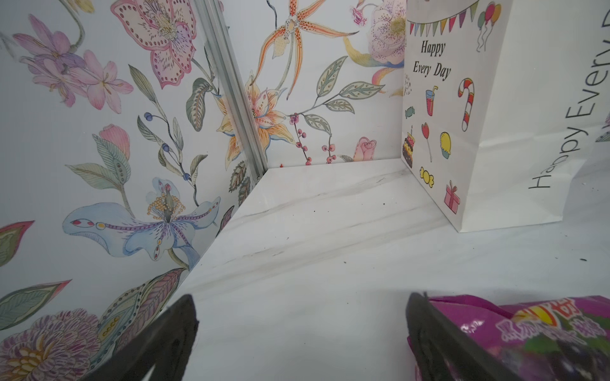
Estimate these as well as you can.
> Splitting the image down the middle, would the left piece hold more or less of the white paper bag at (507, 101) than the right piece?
Less.
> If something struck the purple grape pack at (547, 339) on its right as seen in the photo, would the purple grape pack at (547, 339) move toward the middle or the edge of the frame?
The middle.
